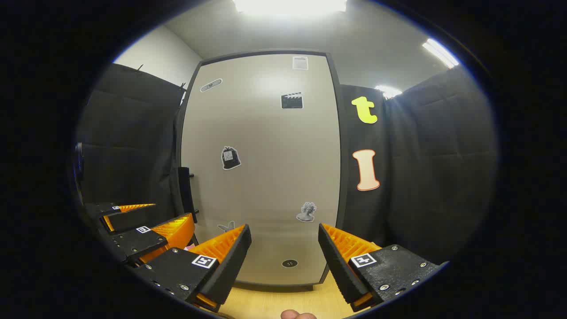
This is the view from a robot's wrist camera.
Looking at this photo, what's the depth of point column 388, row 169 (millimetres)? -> 696 millimetres.
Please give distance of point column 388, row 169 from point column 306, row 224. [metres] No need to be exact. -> 0.74 metres.
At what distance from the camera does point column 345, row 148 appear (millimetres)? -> 263 millimetres.
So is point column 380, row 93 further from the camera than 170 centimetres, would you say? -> No.
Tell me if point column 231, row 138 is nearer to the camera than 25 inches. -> Yes.
